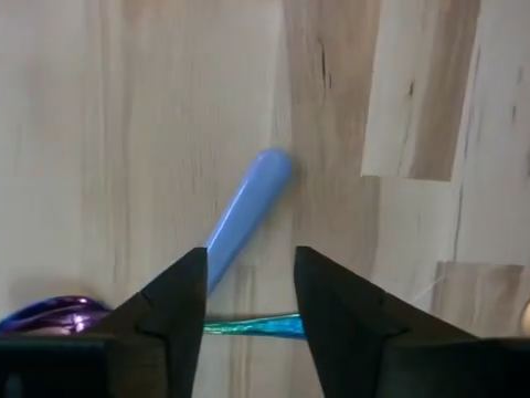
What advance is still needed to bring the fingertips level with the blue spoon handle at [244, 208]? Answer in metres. 0.064 m
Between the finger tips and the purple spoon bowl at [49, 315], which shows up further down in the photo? the purple spoon bowl at [49, 315]
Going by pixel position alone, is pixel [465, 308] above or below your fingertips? below
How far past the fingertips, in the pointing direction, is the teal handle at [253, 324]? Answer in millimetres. 53 mm
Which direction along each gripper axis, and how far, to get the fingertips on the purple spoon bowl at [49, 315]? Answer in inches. 3.8 in to the left, 2.2 in down, 1.9 in forward
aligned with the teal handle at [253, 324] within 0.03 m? no
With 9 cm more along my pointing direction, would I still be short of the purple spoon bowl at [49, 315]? no
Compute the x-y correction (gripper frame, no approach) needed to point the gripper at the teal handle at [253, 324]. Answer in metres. 0.005 m to the right, 0.065 m down
